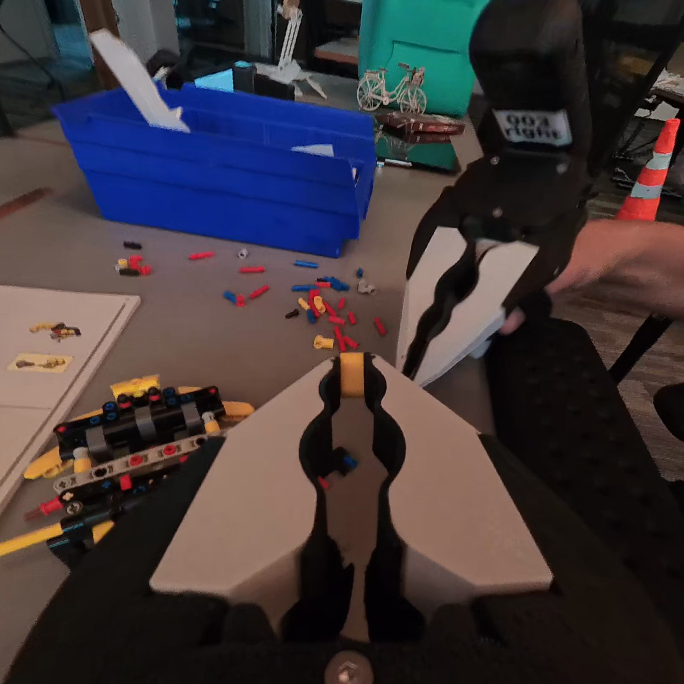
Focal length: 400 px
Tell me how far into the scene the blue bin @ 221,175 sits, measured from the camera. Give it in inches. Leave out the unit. 16.6
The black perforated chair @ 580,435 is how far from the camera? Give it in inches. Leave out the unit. 10.0
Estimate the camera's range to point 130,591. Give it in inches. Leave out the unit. 2.3
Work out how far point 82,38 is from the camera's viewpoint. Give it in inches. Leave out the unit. 196.3
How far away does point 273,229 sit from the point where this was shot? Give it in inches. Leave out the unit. 17.8
